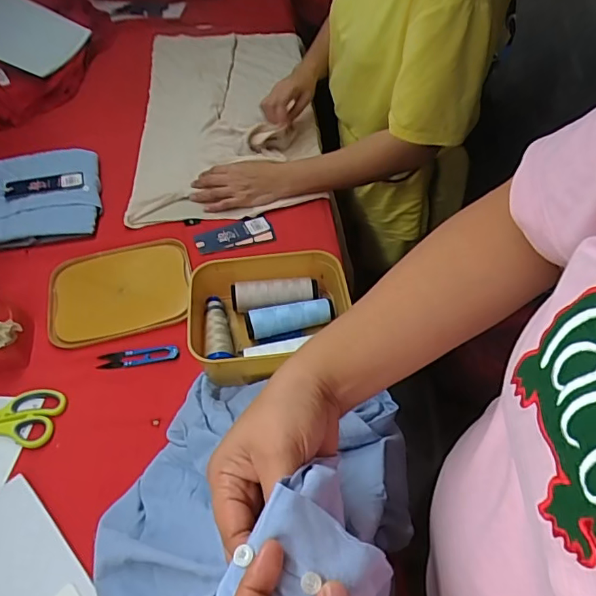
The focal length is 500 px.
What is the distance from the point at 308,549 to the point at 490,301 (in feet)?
0.711

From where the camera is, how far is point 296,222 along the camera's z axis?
808 millimetres

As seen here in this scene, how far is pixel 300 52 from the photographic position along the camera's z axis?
42.85 inches

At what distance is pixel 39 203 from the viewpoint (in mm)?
797

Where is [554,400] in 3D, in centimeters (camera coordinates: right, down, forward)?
(11.6, 4.6, 22.7)

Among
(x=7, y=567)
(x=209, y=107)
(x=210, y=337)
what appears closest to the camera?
(x=7, y=567)

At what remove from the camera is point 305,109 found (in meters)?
0.909

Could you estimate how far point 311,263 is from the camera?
0.673 meters

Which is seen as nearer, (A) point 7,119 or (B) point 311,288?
(B) point 311,288

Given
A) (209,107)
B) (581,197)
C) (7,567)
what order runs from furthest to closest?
1. (209,107)
2. (7,567)
3. (581,197)

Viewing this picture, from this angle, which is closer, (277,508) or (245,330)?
(277,508)

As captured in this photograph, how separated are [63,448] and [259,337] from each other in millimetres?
259

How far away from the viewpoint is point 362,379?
366 millimetres

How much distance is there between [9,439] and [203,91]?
2.492 feet

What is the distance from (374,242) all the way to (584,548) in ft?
2.867

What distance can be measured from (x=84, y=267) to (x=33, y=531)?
0.368 m

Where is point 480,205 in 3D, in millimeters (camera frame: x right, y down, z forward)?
(146, -74, 399)

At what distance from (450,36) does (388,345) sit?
49.4cm

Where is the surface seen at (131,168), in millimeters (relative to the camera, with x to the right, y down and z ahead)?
(-288, -225, 865)

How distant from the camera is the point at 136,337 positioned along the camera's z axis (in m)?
0.660

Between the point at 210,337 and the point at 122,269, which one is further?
the point at 122,269

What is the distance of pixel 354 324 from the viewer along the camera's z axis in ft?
1.209

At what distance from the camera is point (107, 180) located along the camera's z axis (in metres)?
0.864
